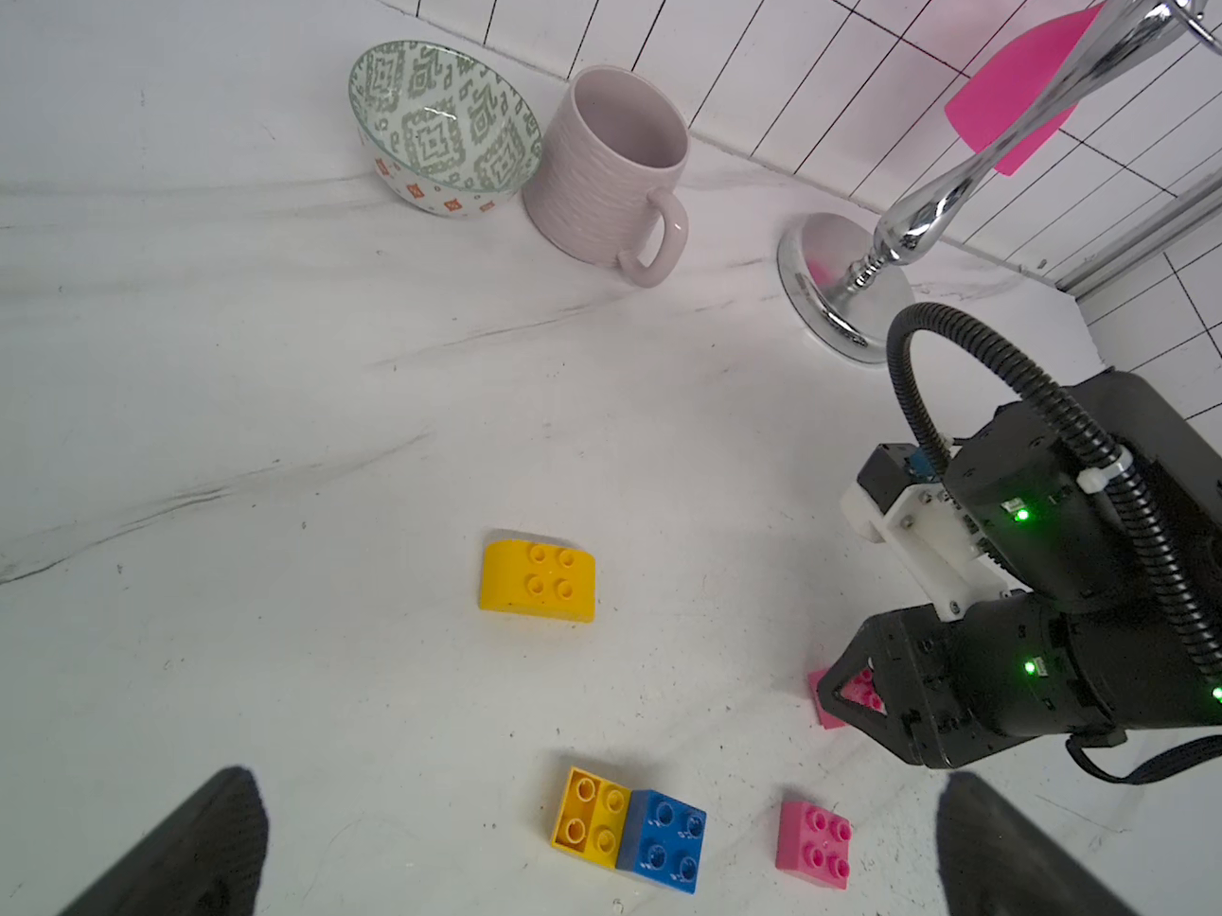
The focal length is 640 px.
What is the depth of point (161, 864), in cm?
7.4
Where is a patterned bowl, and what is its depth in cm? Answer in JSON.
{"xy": [450, 132], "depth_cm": 42.1}
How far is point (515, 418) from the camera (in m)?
0.380
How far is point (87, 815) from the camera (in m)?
0.232
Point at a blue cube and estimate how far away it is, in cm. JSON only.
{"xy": [664, 826], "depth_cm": 28.2}
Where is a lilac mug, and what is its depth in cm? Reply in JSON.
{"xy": [588, 227], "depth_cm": 43.5}
